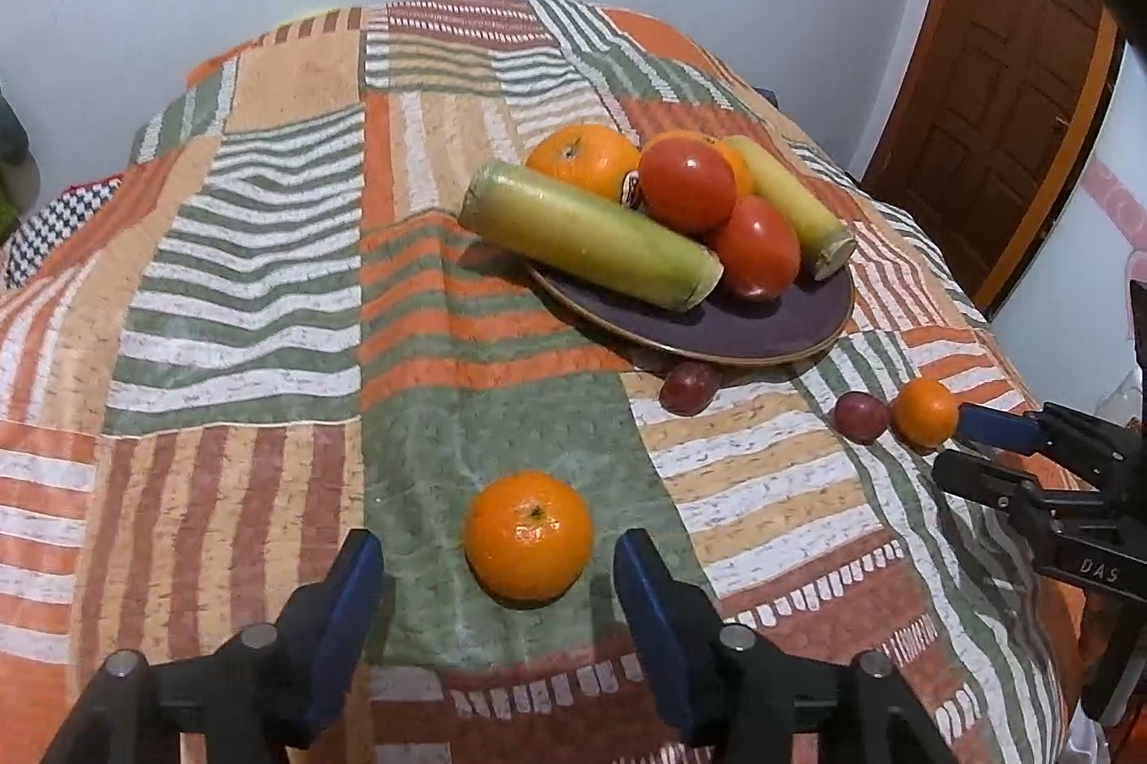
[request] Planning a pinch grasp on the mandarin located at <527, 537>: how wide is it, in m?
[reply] 0.04
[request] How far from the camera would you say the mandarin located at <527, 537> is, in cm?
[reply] 13
